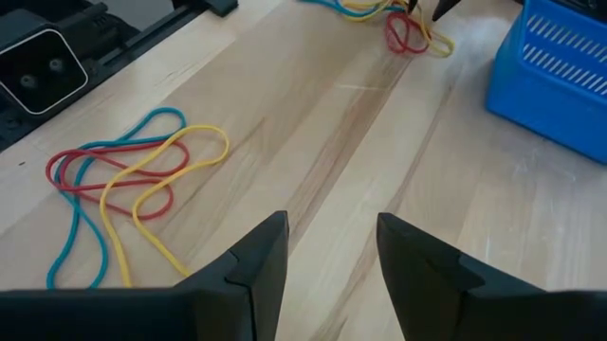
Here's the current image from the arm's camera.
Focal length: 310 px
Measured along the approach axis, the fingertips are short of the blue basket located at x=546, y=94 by 0.15m.
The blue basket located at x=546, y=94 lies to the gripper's right.
